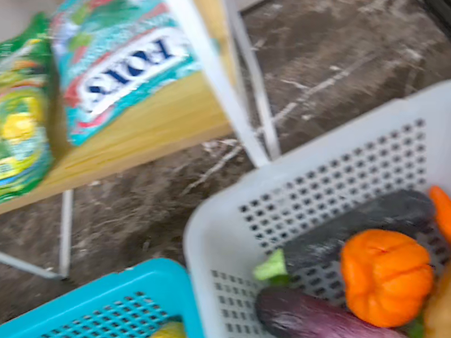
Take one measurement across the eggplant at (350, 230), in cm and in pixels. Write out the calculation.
True size ≈ 15.0 cm
Edge pixels: (266, 259), (432, 203)
Apparent size = √((432 − 266)² + (259 − 203)²) = 175 px
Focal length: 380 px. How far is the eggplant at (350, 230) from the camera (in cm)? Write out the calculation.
Distance from the camera = focal length × true size / apparent size = 380 × 15.0 / 175 = 32.6 cm
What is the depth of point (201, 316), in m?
0.279
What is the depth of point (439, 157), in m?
0.330
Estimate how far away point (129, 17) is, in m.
0.307
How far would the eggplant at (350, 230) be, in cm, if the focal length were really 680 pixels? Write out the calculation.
Distance from the camera = focal length × true size / apparent size = 680 × 15.0 / 175 = 58.3 cm
